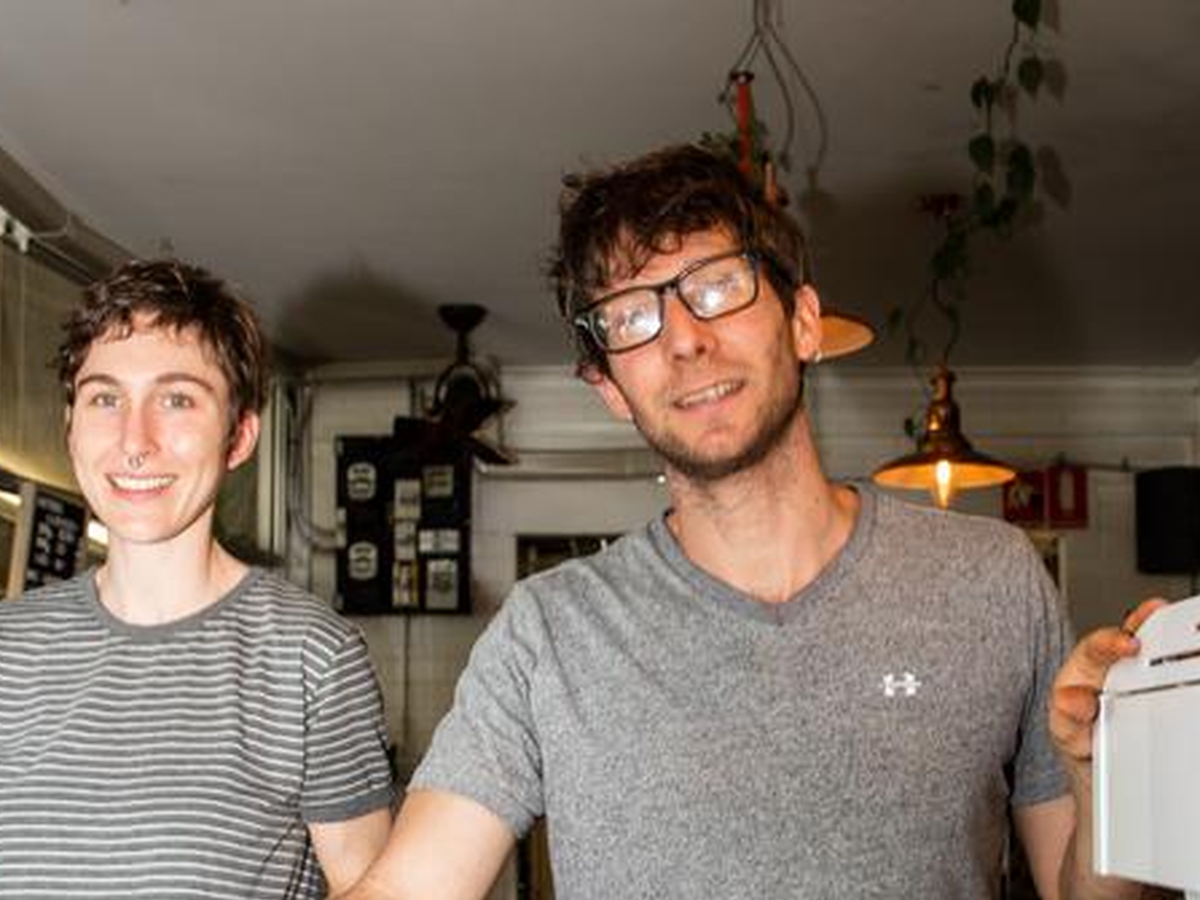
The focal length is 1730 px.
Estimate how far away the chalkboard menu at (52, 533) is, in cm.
487.9
